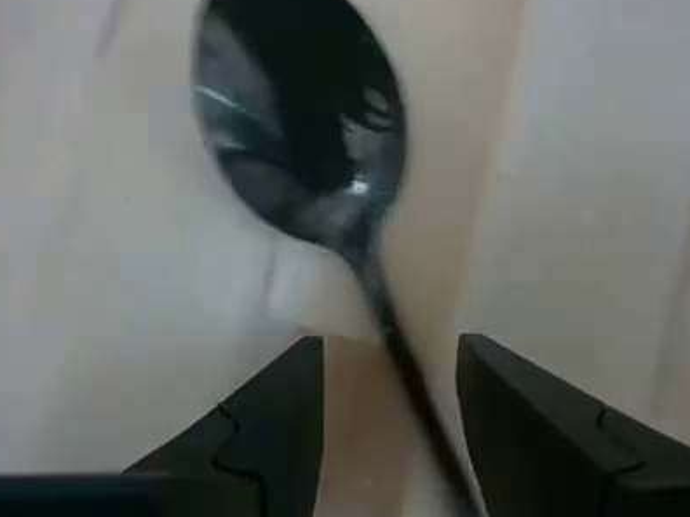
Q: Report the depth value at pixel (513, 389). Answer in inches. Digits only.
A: 3.2
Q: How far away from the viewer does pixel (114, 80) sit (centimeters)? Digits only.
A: 12.2
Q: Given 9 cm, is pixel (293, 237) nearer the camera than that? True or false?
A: False.
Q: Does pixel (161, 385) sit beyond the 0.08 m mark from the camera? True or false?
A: True.
